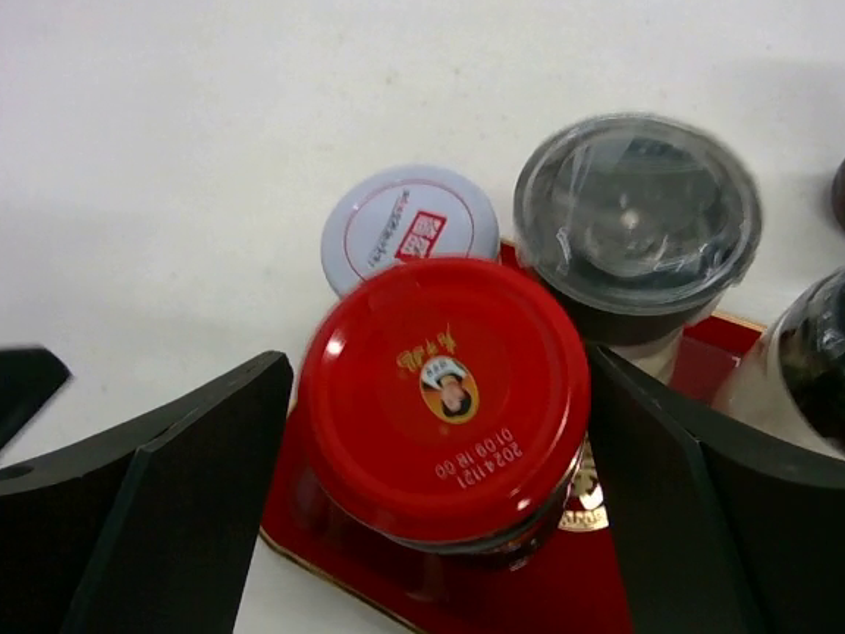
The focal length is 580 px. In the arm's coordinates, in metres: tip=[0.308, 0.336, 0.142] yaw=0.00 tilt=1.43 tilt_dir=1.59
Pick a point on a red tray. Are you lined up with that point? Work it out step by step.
Red tray: at (569, 586)
Spot straight below the gripper: (433, 361)
Offset right in the image ≈ 0.034 m
Offset up in the image ≈ -0.044 m
Image right, in the arm's axes = (cos(yaw), sin(yaw)) = (cos(0.00), sin(0.00)) = (1.000, 0.000)
Image up, in the arm's axes = (-sin(yaw), cos(yaw)) = (0.000, 1.000)
Move = offset right × image right + offset up × image up = 0.034 × (1.000, 0.000) + (-0.044) × (0.000, 1.000) = (0.034, -0.044) m
Target = tip + move = (0.308, 0.336) + (0.034, -0.044) = (0.342, 0.292) m
Length of the move = √(0.034² + (-0.044)²) = 0.056 m
Lined up (within 0.02 m)? 0.056 ≥ 0.02, so no
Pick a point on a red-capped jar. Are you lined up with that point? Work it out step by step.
Red-capped jar: at (445, 383)
Spot straight below the gripper: (433, 361)
Offset right in the image ≈ 0.005 m
Offset up in the image ≈ -0.013 m
Image right, in the arm's axes = (cos(yaw), sin(yaw)) = (cos(0.00), sin(0.00)) = (1.000, 0.000)
Image up, in the arm's axes = (-sin(yaw), cos(yaw)) = (0.000, 1.000)
Move = offset right × image right + offset up × image up = 0.005 × (1.000, 0.000) + (-0.013) × (0.000, 1.000) = (0.005, -0.013) m
Target = tip + move = (0.308, 0.336) + (0.005, -0.013) = (0.313, 0.323) m
Length of the move = √(0.005² + (-0.013)²) = 0.014 m
Lined up (within 0.02 m)? 0.014 < 0.02, so yes
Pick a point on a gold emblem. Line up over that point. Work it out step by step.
Gold emblem: at (586, 512)
Spot straight below the gripper: (433, 361)
Offset right in the image ≈ 0.043 m
Offset up in the image ≈ -0.017 m
Image right, in the arm's axes = (cos(yaw), sin(yaw)) = (cos(0.00), sin(0.00)) = (1.000, 0.000)
Image up, in the arm's axes = (-sin(yaw), cos(yaw)) = (0.000, 1.000)
Move = offset right × image right + offset up × image up = 0.043 × (1.000, 0.000) + (-0.017) × (0.000, 1.000) = (0.043, -0.017) m
Target = tip + move = (0.308, 0.336) + (0.043, -0.017) = (0.351, 0.319) m
Length of the move = √(0.043² + (-0.017)²) = 0.046 m
Lined up before moving (within 0.02 m)? 0.046 ≥ 0.02, so no
